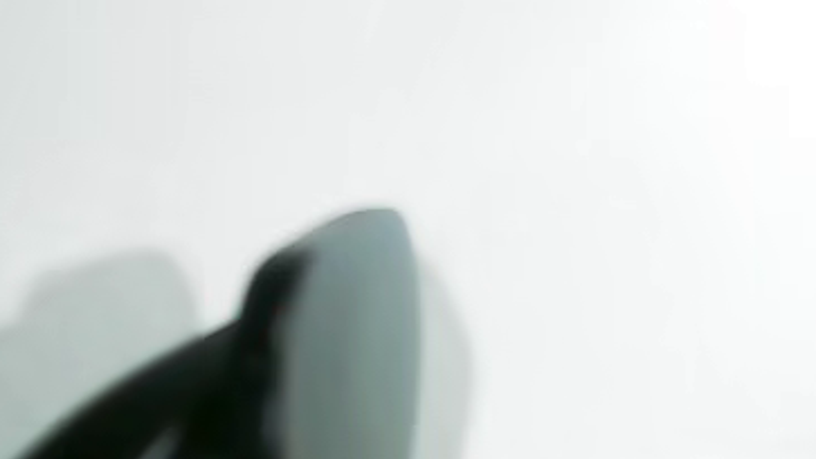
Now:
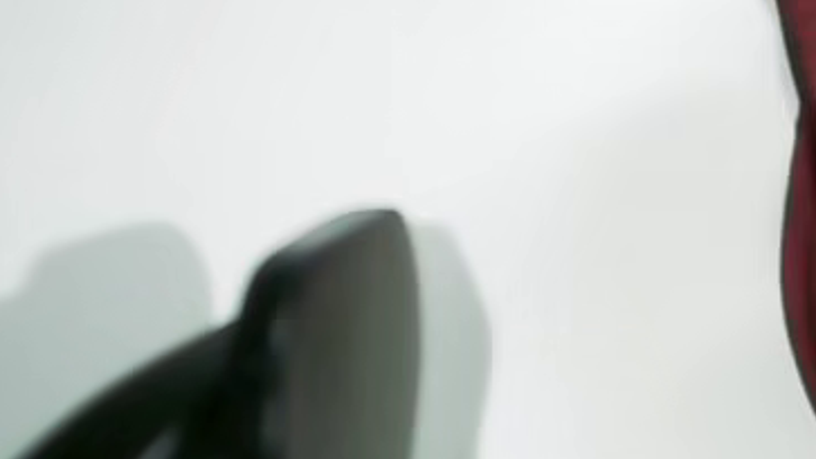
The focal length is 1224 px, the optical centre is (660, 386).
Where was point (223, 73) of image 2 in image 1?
[219, 115]
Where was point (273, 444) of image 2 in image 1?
on the gripper
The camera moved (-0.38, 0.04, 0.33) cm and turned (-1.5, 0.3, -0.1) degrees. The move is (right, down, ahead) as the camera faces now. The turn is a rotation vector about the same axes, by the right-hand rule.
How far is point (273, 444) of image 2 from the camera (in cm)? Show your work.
Match in image 1: it moves with the camera, so can't triangulate
Depth ≈ 8.6 cm
